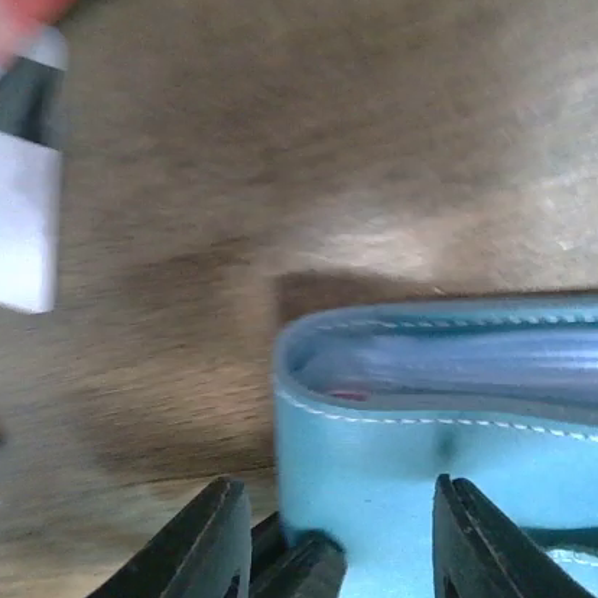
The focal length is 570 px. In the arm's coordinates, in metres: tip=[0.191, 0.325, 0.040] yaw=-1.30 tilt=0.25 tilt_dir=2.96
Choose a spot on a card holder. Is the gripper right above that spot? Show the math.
Card holder: pixel (496, 439)
Spot straight below the gripper: (349, 462)
Offset right in the image ≈ 0.025 m
Offset up in the image ≈ 0.010 m
Image right, in the arm's axes = (cos(yaw), sin(yaw)) = (cos(-1.30), sin(-1.30)) = (0.267, -0.964)
Image up, in the arm's axes = (-sin(yaw), cos(yaw)) = (0.964, 0.267)
Move = offset right × image right + offset up × image up = 0.025 × (0.267, -0.964) + 0.010 × (0.964, 0.267) = (0.016, -0.021) m
Goal = tip + move = (0.191, 0.325) + (0.016, -0.021) = (0.207, 0.304) m
Length of the move = √(0.016² + (-0.021)²) = 0.026 m
Lined up (within 0.02 m)? 0.026 ≥ 0.02, so no
